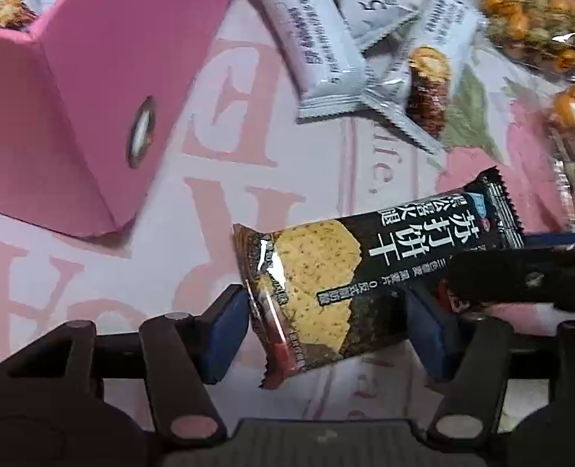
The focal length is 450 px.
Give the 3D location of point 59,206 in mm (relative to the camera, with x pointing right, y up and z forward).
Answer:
(-76, 8, 137)

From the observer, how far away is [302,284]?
15.9 centimetres

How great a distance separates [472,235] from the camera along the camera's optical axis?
180 millimetres

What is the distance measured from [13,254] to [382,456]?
0.16 m

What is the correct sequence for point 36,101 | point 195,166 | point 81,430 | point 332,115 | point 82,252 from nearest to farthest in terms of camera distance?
point 81,430 → point 36,101 → point 82,252 → point 195,166 → point 332,115

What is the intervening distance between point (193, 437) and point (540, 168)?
0.23 metres

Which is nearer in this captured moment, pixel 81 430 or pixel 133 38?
pixel 81 430

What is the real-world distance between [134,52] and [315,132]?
10.6 centimetres

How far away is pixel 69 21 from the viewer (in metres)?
0.07

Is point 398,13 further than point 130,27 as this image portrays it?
Yes

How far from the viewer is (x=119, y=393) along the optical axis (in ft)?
0.48

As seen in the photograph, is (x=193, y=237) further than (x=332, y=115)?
No

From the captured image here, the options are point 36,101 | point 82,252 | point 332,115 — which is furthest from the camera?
point 332,115

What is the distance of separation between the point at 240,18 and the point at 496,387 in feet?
0.72

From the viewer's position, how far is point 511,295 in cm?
13.2

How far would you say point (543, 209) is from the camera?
0.21m

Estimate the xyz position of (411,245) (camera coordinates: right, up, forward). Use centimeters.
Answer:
(4.8, -0.5, 17.3)

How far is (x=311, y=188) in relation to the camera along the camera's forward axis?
19.3 cm

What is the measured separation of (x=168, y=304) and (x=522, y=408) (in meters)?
0.15

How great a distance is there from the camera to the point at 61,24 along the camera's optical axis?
0.07m

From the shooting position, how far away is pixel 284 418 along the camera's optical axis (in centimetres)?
15.3

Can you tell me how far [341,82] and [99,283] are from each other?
0.14m

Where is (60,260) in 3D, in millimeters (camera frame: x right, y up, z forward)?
(-89, -12, 162)
